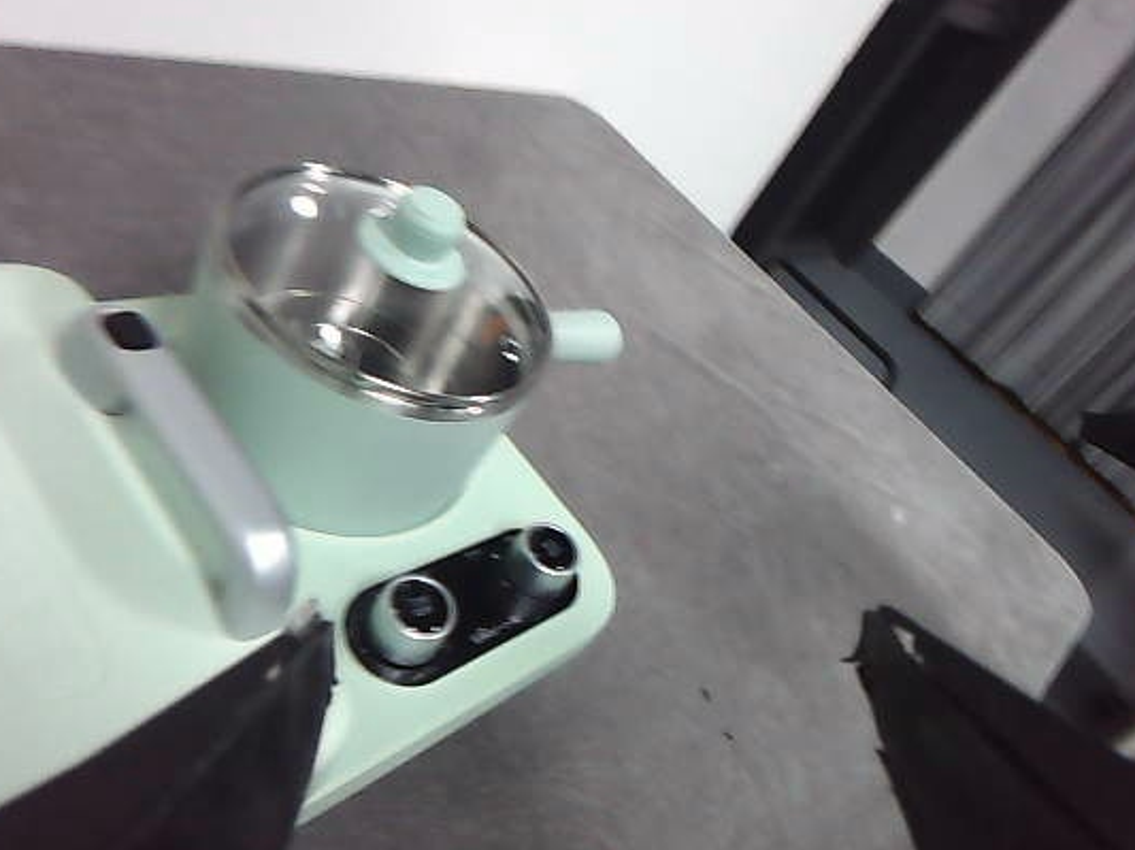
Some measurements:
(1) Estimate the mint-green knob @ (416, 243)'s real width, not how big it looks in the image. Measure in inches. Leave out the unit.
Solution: 1.7
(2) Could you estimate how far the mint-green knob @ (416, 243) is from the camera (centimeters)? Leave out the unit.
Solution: 41.0
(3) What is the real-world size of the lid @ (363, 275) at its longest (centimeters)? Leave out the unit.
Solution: 14.7
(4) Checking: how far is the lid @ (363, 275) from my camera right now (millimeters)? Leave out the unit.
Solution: 441
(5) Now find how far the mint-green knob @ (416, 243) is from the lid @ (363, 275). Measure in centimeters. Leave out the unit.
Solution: 4.4
